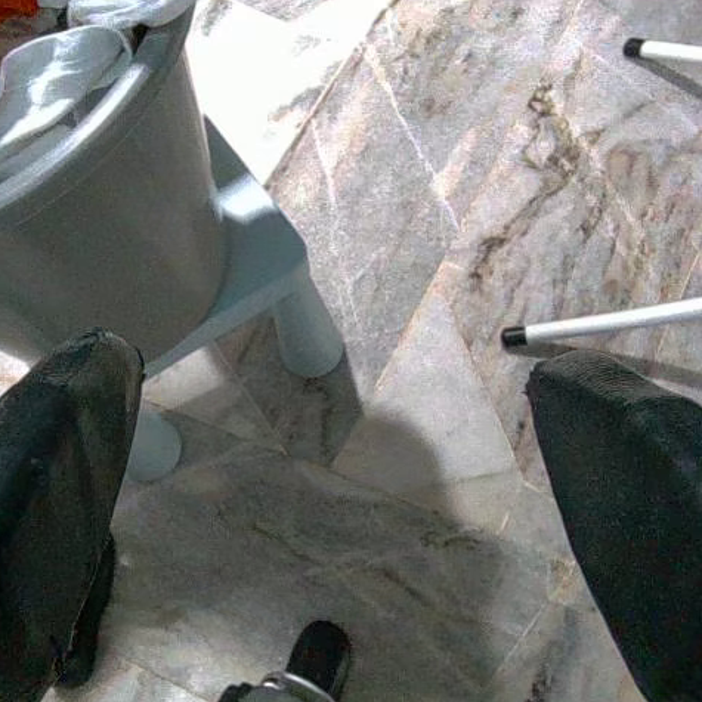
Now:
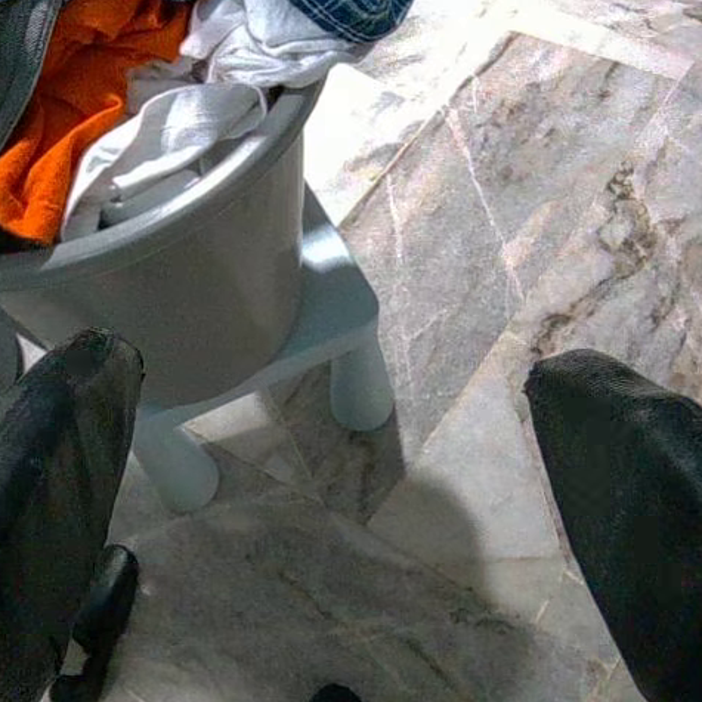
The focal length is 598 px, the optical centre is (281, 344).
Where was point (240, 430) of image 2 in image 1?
[196, 394]
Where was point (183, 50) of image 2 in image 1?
[42, 1]
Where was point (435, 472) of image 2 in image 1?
[391, 407]
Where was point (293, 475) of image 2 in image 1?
[253, 429]
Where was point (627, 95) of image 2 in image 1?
[539, 10]
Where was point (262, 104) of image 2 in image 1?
[126, 46]
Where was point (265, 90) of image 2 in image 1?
[127, 32]
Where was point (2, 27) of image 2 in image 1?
out of view
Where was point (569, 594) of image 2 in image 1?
[528, 502]
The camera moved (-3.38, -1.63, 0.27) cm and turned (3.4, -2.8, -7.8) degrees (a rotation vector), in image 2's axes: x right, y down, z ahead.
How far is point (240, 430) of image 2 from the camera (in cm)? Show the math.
Match in image 1: (196, 394)
Lens distortion: small
Without the rotation = (196, 394) rotated by (-3.4, 2.8, 7.8) degrees = (217, 419)
Parallax in x = 217 - 240 = -23 px
Pixels from centre = 217 - 281 = -64 px
Depth = (focal length × move right - pixels from centre × move ahead) / parallax = (598 × (-3.38) - (-64) × 0.27) / (-23) = (-2021.24 - (-17.28)) / (-23) = -2003.96 / (-23) = 87.1 cm
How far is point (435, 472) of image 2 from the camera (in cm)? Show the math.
Match in image 1: (391, 407)
Lens distortion: small
Without the rotation = (391, 407) rotated by (-3.4, 2.8, 7.8) degrees = (410, 461)
Parallax in x = 410 - 435 = -25 px
Pixels from centre = 410 - 281 = 129 px
Depth = (focal length × move right - pixels from centre × move ahead) / parallax = (598 × (-3.38) - 129 × 0.27) / (-25) = (-2021.24 - 34.83) / (-25) = -2056.07 / (-25) = 82.2 cm
